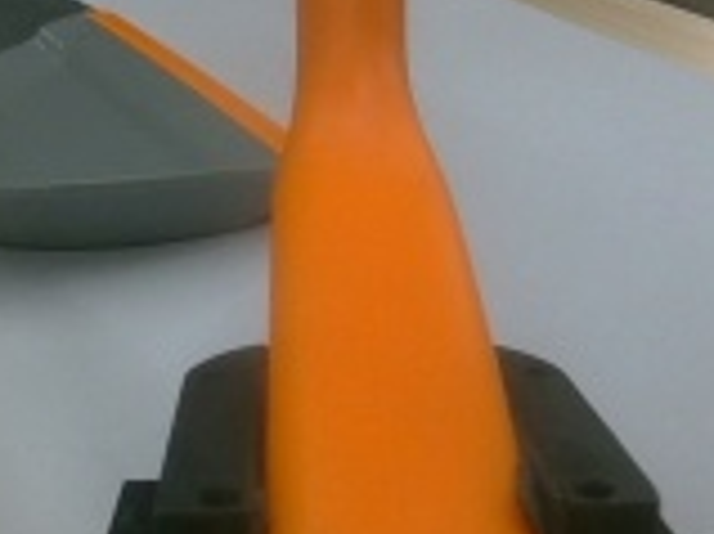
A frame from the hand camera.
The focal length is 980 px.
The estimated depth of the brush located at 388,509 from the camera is 8.2 centimeters.
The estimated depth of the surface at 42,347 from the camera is 24.2 centimeters.
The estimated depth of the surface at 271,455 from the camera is 9.0 centimeters.
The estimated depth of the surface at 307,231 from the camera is 12.6 centimeters.
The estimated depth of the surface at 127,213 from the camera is 27.1 centimeters.
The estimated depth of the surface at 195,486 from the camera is 8.1 centimeters.
